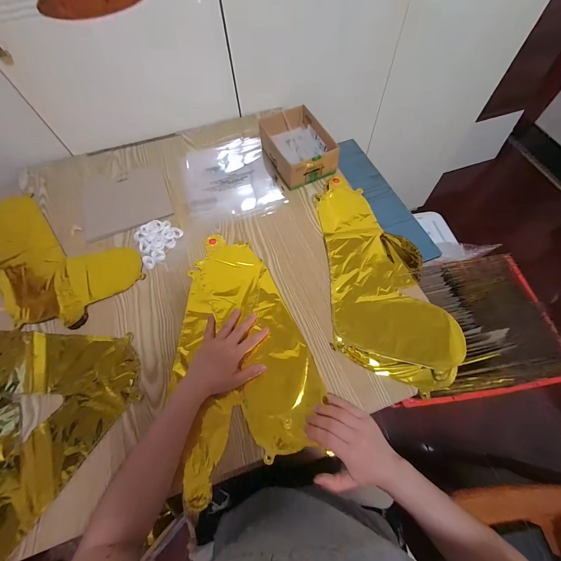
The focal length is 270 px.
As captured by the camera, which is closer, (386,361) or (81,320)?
(386,361)

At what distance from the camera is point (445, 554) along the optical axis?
331mm

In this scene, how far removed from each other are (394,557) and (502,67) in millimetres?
1446

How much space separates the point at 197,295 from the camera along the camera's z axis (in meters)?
0.517

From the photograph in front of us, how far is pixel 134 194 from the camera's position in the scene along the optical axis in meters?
0.664

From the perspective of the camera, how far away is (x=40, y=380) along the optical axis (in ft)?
1.506

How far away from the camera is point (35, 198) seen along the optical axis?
649mm

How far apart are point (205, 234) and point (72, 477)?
45.7 centimetres

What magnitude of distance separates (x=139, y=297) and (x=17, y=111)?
22.01 inches

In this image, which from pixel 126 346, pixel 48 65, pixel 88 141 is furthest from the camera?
pixel 88 141

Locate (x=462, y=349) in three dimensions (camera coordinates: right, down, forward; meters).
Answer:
(0.306, 0.116, 0.451)

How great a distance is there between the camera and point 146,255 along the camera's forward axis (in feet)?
1.840

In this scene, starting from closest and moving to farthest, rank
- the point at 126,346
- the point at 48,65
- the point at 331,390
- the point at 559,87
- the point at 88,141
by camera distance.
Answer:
the point at 331,390 < the point at 126,346 < the point at 48,65 < the point at 88,141 < the point at 559,87

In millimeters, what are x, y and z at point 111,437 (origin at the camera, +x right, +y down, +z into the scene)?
(-263, 243, 416)

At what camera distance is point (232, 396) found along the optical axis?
17.02 inches

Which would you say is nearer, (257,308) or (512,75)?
(257,308)

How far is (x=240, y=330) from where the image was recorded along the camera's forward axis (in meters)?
0.470

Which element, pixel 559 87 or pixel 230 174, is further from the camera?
pixel 559 87

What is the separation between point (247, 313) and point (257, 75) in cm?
66.2

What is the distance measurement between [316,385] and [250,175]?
512mm

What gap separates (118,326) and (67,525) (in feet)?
0.925

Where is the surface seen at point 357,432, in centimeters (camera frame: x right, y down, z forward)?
(10.6, 21.0, 36.8)

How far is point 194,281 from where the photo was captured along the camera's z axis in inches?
20.98
